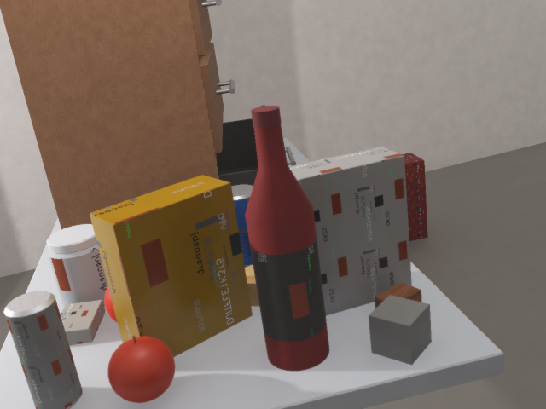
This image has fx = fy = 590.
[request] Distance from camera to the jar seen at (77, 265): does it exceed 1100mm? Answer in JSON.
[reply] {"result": false}
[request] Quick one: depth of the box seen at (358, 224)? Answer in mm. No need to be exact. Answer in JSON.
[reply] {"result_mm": 765}
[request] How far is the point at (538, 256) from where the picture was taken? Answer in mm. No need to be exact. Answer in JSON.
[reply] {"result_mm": 2388}
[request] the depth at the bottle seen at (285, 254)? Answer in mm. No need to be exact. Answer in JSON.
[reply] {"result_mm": 637}
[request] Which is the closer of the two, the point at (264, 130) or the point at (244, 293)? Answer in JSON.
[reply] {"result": "point at (264, 130)"}
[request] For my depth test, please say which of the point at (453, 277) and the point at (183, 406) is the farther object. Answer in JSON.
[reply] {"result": "point at (453, 277)"}
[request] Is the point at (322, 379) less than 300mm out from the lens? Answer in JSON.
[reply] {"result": false}
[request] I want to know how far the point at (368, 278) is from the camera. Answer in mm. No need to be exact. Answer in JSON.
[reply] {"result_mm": 795}
